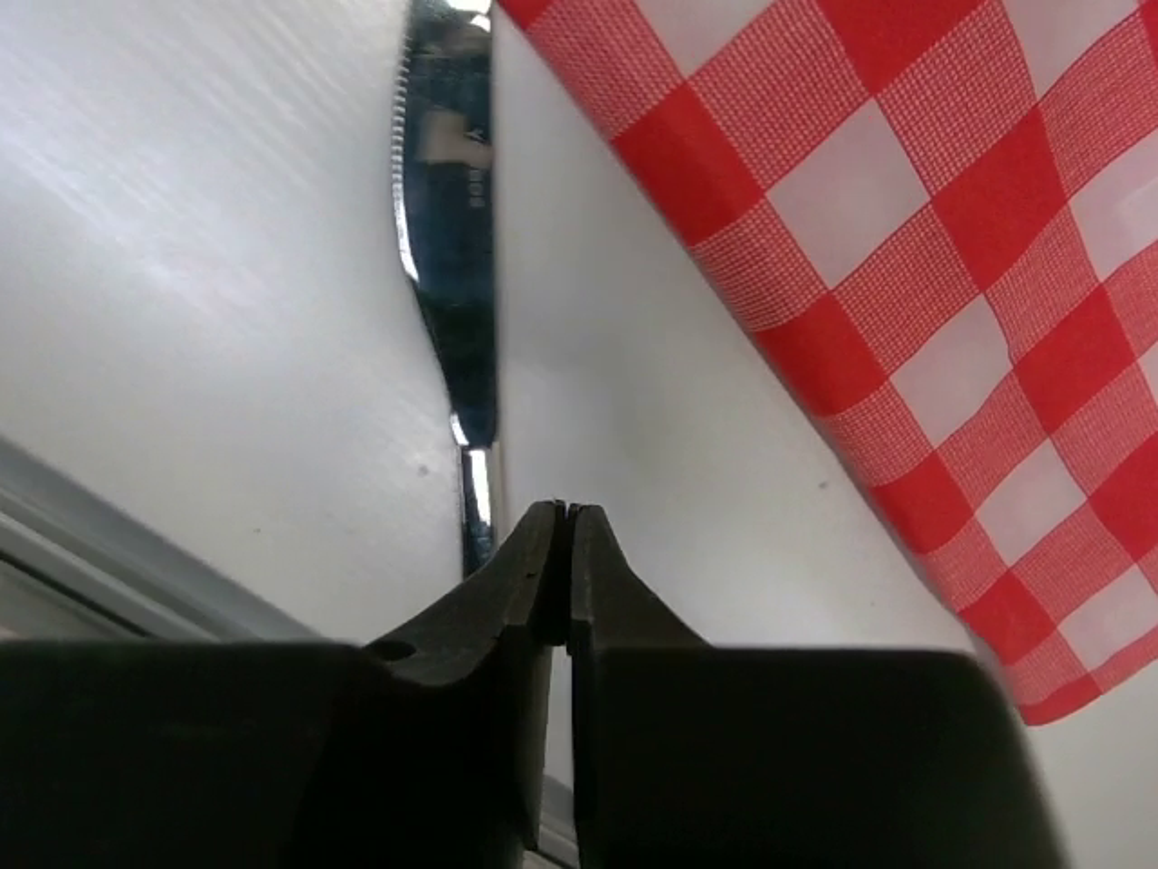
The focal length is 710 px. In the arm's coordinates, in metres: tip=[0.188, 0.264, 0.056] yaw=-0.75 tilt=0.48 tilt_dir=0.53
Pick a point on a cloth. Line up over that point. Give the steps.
Cloth: pixel (911, 185)
Where the gripper would land: (549, 433)
Offset right in the image ≈ 0.084 m
Offset up in the image ≈ 0.064 m
Image right, in the arm's axes = (cos(yaw), sin(yaw)) = (cos(-0.75), sin(-0.75)) = (0.732, -0.682)
Image up, in the arm's axes = (-sin(yaw), cos(yaw)) = (0.682, 0.732)
Move = offset right × image right + offset up × image up = 0.084 × (0.732, -0.682) + 0.064 × (0.682, 0.732) = (0.105, -0.010) m
Goal = tip + move = (0.188, 0.264) + (0.105, -0.010) = (0.293, 0.254) m
Distance to move = √(0.105² + (-0.010)²) = 0.105 m
Lined up before the move (within 0.02 m)? 0.105 ≥ 0.02, so no
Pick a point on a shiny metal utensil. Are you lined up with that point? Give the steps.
Shiny metal utensil: pixel (440, 149)
Where the gripper would land: (549, 433)
Offset right in the image ≈ -0.022 m
Offset up in the image ≈ 0.071 m
Image right, in the arm's axes = (cos(yaw), sin(yaw)) = (cos(-0.75), sin(-0.75)) = (0.732, -0.682)
Image up, in the arm's axes = (-sin(yaw), cos(yaw)) = (0.682, 0.732)
Move = offset right × image right + offset up × image up = -0.022 × (0.732, -0.682) + 0.071 × (0.682, 0.732) = (0.032, 0.067) m
Goal = tip + move = (0.188, 0.264) + (0.032, 0.067) = (0.220, 0.331) m
Distance to move = √(0.032² + 0.067²) = 0.074 m
Lined up (within 0.02 m)? 0.074 ≥ 0.02, so no
